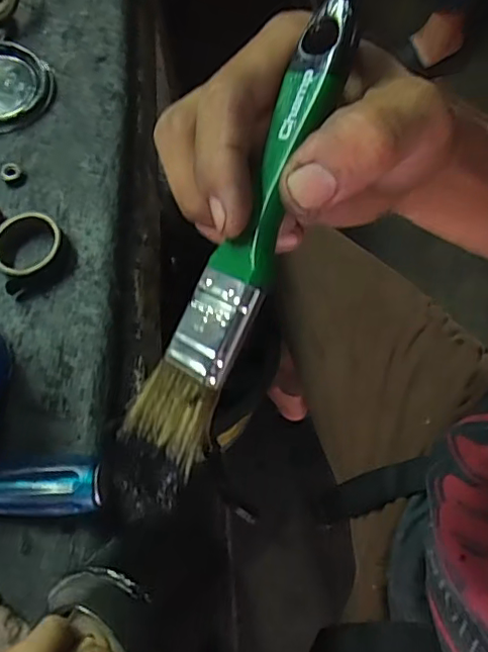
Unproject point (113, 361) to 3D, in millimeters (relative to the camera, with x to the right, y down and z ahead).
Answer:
(-77, 20, 339)

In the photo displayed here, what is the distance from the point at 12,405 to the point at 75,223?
0.12 meters

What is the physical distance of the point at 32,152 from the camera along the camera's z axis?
39.8 cm

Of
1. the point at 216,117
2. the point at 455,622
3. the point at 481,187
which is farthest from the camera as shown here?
the point at 455,622

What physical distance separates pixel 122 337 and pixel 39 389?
0.06m

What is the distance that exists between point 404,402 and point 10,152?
413mm

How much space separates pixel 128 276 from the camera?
379 millimetres

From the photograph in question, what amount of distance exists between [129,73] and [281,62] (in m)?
0.29

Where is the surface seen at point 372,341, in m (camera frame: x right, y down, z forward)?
(0.135, 0.015, 0.613)

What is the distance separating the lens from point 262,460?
1156 mm

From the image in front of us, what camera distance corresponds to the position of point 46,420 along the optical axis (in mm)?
322

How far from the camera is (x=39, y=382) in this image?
329 mm

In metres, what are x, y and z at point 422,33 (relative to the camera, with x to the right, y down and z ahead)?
(0.492, -0.806, 1.538)

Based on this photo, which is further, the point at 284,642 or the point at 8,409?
the point at 284,642

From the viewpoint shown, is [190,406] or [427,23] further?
[427,23]

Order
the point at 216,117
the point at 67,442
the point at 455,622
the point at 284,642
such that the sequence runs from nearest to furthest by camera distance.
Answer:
the point at 216,117 → the point at 67,442 → the point at 455,622 → the point at 284,642

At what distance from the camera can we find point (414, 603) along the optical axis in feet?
1.52

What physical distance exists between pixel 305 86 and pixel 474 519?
0.31 m

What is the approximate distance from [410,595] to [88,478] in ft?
1.00

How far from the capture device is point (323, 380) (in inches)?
25.70

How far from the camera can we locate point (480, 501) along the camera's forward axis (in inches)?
15.35

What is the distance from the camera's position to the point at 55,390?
0.33m
